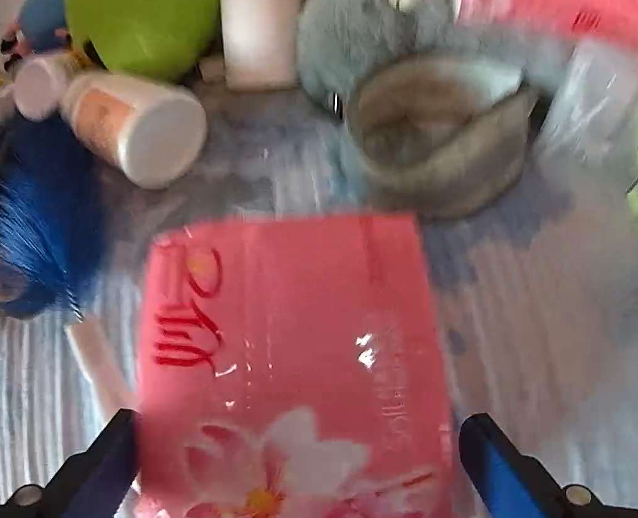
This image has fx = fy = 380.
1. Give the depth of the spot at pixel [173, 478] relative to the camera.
0.082 metres
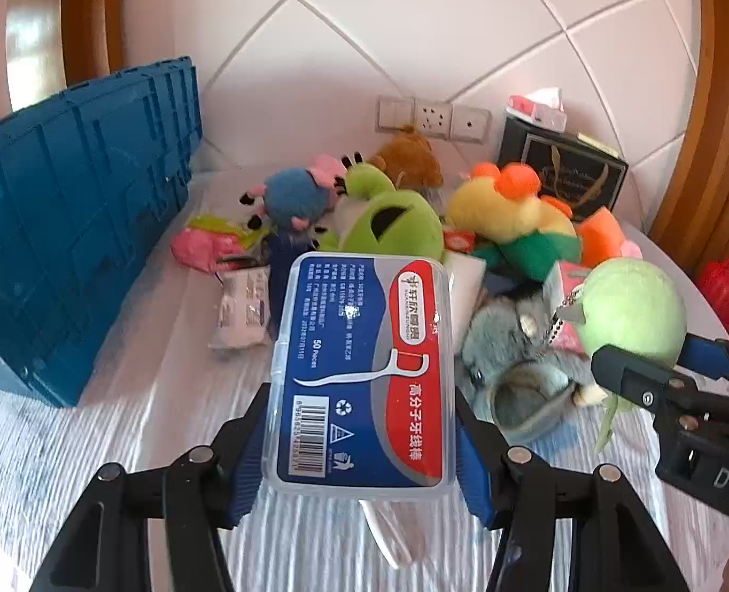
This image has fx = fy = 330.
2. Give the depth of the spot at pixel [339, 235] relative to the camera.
0.404 metres
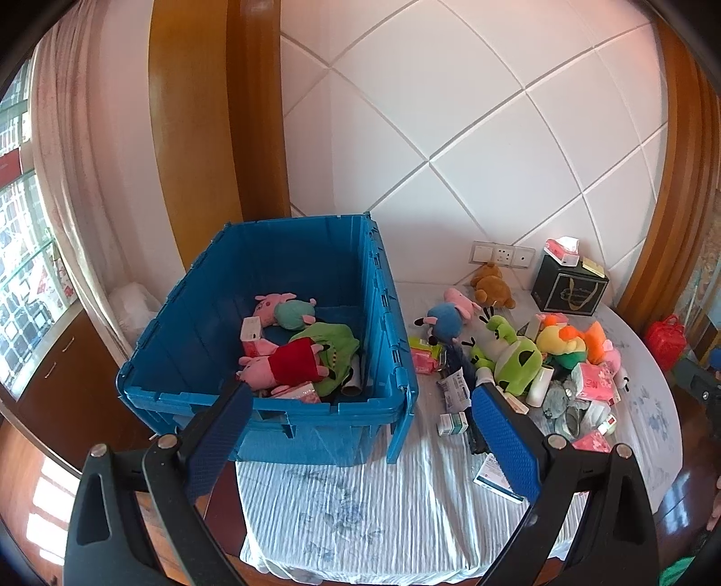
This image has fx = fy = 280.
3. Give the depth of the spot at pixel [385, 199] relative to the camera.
0.831 metres
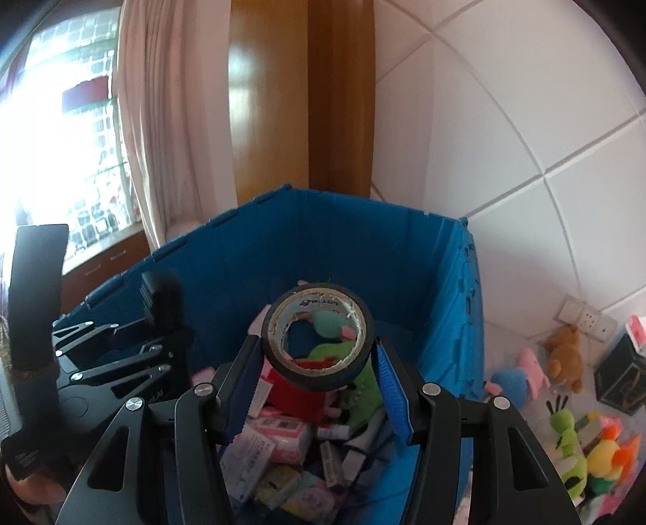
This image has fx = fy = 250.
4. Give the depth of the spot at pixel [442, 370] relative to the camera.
0.190 metres
